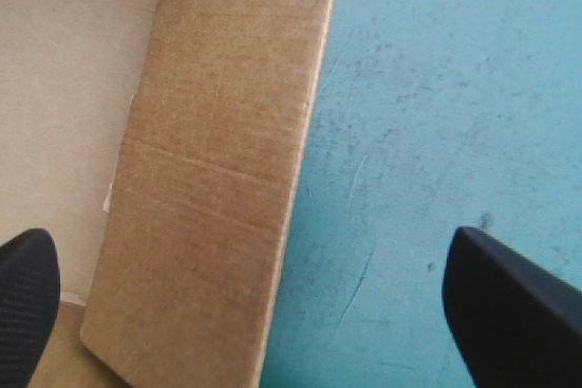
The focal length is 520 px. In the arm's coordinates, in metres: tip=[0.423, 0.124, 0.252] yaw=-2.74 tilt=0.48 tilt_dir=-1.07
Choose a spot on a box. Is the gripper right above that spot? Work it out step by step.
Box: at (59, 10)
Going straight down, the gripper lands at: (254, 238)
Offset right in the image ≈ -0.117 m
Offset up in the image ≈ 0.118 m
Image right, in the arm's axes = (cos(yaw), sin(yaw)) = (cos(-2.74), sin(-2.74)) = (-0.920, -0.391)
Image up, in the arm's axes = (-sin(yaw), cos(yaw)) = (0.391, -0.920)
Move = offset right × image right + offset up × image up = -0.117 × (-0.920, -0.391) + 0.118 × (0.391, -0.920) = (0.154, -0.063) m
Goal = tip + move = (0.423, 0.124) + (0.154, -0.063) = (0.577, 0.061) m
Distance to move = √(0.154² + (-0.063)²) = 0.166 m
Lined up (within 0.02 m)? 0.166 ≥ 0.02, so no
